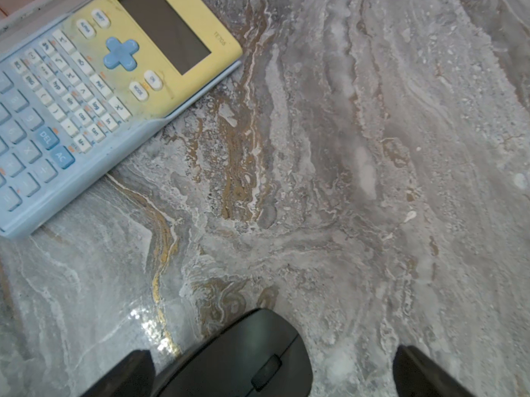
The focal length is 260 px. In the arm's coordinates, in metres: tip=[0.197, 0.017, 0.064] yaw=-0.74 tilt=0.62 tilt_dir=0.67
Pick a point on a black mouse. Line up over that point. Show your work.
Black mouse: at (237, 386)
Where the gripper would land: (264, 325)
Offset right in the picture ~ -0.013 m
Offset up in the picture ~ -0.024 m
Picture right, in the arm's axes = (cos(yaw), sin(yaw)) = (cos(-0.74), sin(-0.74)) = (0.738, -0.674)
Picture up, in the arm's axes = (-sin(yaw), cos(yaw)) = (0.674, 0.738)
Move = offset right * picture right + offset up * picture up = -0.013 * (0.738, -0.674) + (-0.024) * (0.674, 0.738) = (-0.026, -0.009) m
New position = tip + move = (0.197, 0.017) + (-0.026, -0.009) = (0.171, 0.008) m
Length of the move = sqrt((-0.026)**2 + (-0.009)**2) = 0.028 m
Lined up to begin with (within 0.02 m)? 0.028 >= 0.02, so no
